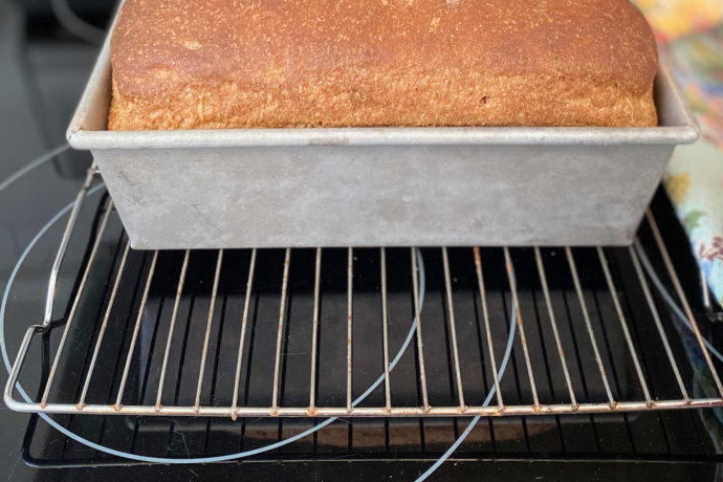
[request] Tell me the actual length of the metal loaf pan at (x=381, y=178).
[reply] 21.8cm
[request] What's the distance to the metal wire grid from the camera position?
[reply] 45.8cm
